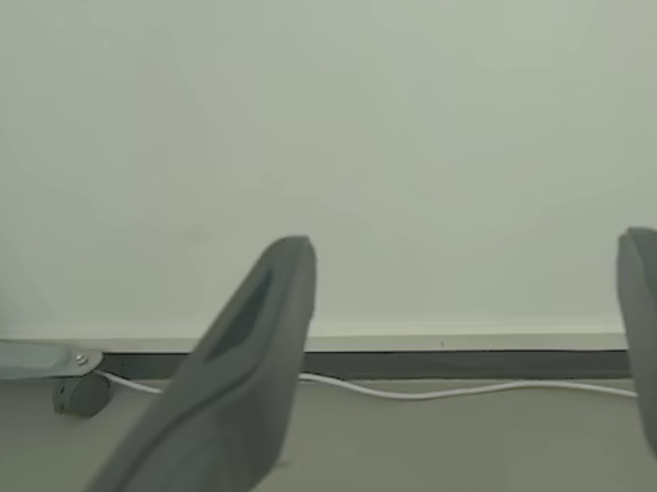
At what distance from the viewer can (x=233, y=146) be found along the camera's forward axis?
818mm

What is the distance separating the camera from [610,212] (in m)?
0.725

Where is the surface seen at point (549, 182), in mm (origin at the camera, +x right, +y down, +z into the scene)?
(216, -65, 726)

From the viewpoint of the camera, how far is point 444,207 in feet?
2.566

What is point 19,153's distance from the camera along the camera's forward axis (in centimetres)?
91.3

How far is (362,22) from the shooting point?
688 millimetres

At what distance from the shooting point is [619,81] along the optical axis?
643 millimetres

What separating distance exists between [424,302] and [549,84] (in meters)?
0.308

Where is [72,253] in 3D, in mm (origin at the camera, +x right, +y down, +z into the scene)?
(-315, 5, 989)

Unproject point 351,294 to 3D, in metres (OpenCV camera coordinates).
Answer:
(0.023, 0.054, 0.893)

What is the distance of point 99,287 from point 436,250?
447 mm

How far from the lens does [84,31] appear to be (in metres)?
0.788

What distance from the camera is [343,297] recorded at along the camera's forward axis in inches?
35.41

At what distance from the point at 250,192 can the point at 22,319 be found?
43.0 cm

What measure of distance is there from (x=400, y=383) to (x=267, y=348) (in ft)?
2.812

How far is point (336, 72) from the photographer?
2.388 ft

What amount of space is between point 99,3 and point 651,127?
548mm
